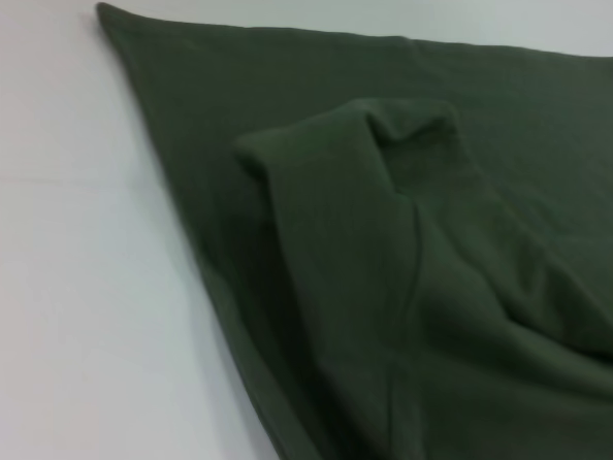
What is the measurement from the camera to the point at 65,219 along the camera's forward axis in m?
0.264

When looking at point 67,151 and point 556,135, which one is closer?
point 67,151

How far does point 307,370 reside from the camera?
243mm

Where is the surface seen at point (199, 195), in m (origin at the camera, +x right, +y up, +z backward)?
(-0.051, 0.017, -0.299)

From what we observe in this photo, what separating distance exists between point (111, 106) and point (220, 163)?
2.64 inches

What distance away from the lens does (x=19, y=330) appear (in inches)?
8.65

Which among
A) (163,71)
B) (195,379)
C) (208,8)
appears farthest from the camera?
(208,8)

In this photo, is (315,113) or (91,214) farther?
(315,113)

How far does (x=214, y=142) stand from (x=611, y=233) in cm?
23.7

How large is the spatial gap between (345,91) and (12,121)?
20.4 cm

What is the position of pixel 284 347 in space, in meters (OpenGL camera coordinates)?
(-0.009, -0.046, -0.247)

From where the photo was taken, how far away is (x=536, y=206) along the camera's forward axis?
1.225ft

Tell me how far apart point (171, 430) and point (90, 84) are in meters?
0.211

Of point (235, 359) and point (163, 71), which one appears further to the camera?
point (163, 71)

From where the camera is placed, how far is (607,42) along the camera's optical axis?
0.630m

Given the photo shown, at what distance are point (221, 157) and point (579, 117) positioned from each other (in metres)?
0.300

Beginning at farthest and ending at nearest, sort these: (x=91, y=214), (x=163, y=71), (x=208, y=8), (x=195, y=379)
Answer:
(x=208, y=8) > (x=163, y=71) > (x=91, y=214) > (x=195, y=379)

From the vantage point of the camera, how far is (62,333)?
22.4 cm

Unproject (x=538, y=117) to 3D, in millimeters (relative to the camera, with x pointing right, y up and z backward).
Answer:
(168, 82, -466)

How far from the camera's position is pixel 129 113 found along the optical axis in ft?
1.088

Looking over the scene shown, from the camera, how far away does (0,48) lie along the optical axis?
0.341 m

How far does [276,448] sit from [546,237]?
0.204 m

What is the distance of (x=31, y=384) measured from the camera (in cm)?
20.6
